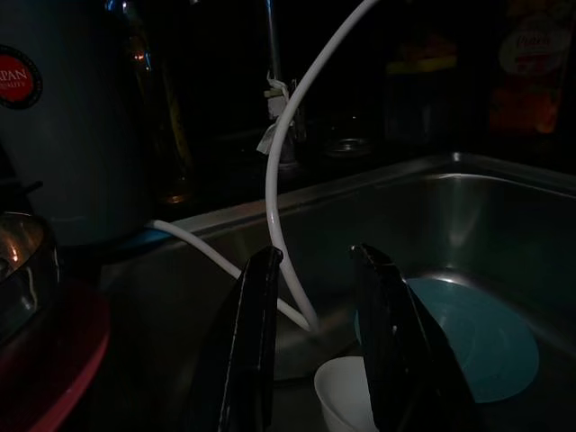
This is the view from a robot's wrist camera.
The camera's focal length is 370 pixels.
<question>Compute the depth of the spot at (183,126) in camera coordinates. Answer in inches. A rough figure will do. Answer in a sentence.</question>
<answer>Relative to the camera, the spot at (183,126) sits at a depth of 16 inches.</answer>
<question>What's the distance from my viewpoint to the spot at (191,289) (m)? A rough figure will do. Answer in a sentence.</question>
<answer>The spot at (191,289) is at a depth of 0.41 meters.</answer>
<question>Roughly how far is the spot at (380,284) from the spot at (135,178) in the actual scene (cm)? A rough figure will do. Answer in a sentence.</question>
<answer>The segment joining the spot at (380,284) and the spot at (135,178) has a length of 34 centimeters.</answer>
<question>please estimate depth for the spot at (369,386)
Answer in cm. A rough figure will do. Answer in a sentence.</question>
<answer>Measured from the camera, the spot at (369,386) is 9 centimeters away.</answer>
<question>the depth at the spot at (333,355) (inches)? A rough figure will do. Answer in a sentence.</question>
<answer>Measured from the camera, the spot at (333,355) is 19 inches away.</answer>
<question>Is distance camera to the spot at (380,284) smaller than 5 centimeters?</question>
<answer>No</answer>
